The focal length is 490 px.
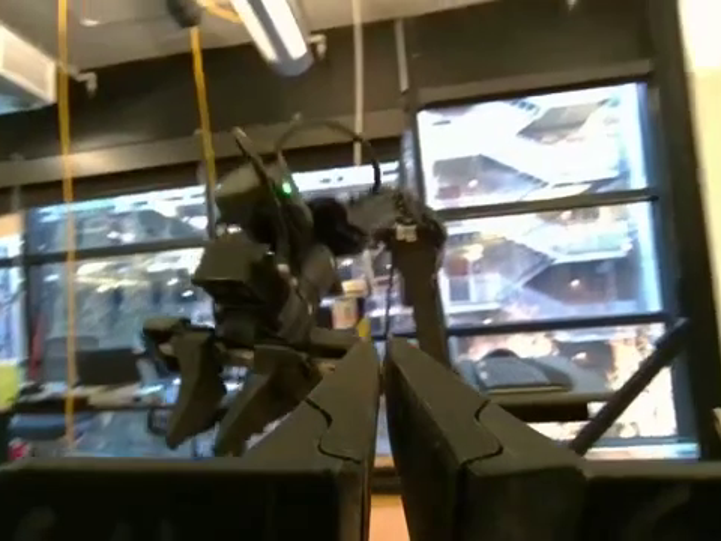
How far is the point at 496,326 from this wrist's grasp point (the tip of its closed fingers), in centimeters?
337.1

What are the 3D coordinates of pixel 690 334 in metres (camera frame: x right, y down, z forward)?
(0.460, 0.089, 0.694)

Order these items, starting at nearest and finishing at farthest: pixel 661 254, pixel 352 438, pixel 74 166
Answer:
pixel 352 438 < pixel 661 254 < pixel 74 166

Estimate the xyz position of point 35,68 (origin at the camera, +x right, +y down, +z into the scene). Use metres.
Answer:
(-2.013, -1.250, 2.896)

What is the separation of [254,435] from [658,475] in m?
0.320

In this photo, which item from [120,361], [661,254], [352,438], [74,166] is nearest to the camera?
[352,438]

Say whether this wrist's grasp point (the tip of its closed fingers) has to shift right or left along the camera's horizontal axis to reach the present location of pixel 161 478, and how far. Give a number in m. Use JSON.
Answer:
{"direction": "left", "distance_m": 0.019}

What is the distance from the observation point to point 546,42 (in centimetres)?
308.3

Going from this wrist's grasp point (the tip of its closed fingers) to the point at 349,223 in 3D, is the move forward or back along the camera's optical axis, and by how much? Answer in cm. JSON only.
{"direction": "forward", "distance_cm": 35.2}

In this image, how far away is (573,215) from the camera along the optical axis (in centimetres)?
328.4

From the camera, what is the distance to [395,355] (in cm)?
9.4

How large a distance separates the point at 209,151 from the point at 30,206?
1.495 metres

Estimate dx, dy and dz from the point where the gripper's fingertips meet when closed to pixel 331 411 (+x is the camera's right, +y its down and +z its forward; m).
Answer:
(-0.009, 0.000, -0.041)

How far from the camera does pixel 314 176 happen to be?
3.413 metres

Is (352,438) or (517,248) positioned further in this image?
(517,248)

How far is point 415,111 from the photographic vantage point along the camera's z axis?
3.161 metres

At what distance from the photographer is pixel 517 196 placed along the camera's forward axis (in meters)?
3.292

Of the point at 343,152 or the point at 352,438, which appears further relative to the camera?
the point at 343,152

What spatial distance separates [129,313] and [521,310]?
2764 millimetres

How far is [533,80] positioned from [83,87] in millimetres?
3047

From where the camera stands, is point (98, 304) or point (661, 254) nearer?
point (661, 254)

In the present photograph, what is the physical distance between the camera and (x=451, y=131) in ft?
10.836

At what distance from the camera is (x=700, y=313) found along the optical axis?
2.268ft

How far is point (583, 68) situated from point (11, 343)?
4416 mm

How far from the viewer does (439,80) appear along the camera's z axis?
3.146 meters

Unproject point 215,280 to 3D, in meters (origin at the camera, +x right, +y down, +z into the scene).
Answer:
(-0.104, 0.007, 0.342)

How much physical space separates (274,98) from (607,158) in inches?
87.12
